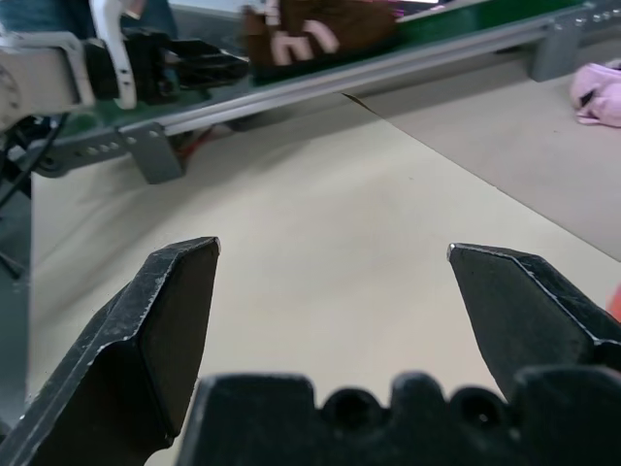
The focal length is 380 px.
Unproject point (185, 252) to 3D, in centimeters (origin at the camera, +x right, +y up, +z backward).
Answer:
(-2.5, -0.4, -7.9)

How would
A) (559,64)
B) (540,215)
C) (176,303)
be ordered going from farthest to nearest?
(559,64) > (540,215) > (176,303)

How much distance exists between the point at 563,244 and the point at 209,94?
1.082 ft

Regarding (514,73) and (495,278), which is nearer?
(495,278)

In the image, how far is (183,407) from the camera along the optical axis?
0.07 metres

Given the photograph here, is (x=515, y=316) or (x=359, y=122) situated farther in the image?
(x=359, y=122)

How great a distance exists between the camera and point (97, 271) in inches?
14.13

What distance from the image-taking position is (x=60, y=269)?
36.9cm

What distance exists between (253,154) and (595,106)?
0.34 m

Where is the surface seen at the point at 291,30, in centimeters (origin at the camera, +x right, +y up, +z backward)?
(-1.4, 18.5, -35.2)

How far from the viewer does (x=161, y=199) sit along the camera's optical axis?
1.373 ft

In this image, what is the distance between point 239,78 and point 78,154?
0.557 ft

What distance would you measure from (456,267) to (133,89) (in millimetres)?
320

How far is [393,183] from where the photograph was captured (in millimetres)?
362

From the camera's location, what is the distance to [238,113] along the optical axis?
0.37 meters

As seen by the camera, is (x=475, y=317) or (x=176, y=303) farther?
(x=475, y=317)

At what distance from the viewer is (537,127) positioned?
38.2 centimetres

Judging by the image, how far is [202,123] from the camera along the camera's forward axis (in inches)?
14.59

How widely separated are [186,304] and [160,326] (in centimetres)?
1.2

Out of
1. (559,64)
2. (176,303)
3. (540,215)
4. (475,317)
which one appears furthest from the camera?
(559,64)

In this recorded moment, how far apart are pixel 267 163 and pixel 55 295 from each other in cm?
24.2

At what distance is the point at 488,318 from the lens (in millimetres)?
86

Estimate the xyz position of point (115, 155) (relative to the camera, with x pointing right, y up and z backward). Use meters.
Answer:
(-0.186, 0.073, -0.372)
